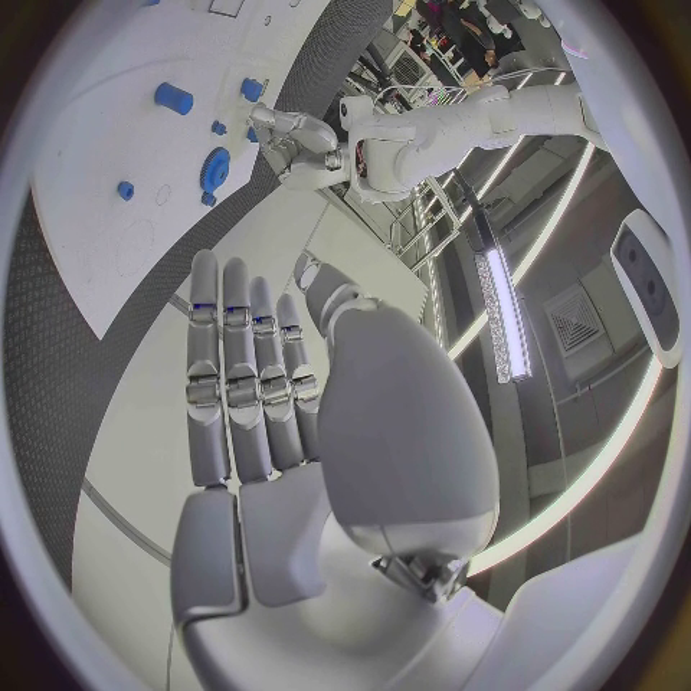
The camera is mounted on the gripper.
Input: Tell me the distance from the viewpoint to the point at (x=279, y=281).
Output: 118.5cm
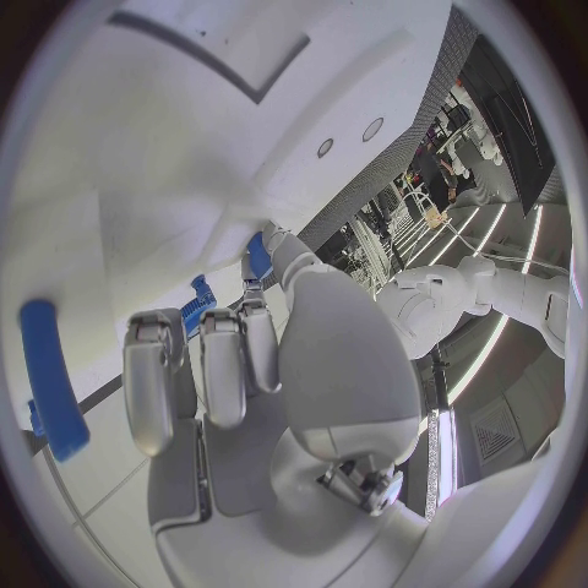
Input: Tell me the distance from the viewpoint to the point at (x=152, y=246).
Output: 6.6cm
